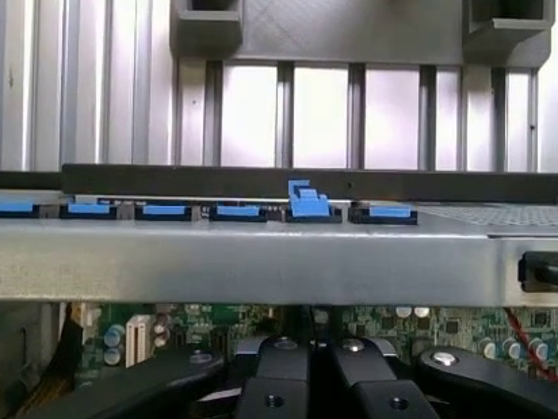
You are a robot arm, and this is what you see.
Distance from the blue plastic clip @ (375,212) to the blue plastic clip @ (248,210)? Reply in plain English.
That's roughly 3.4 centimeters.

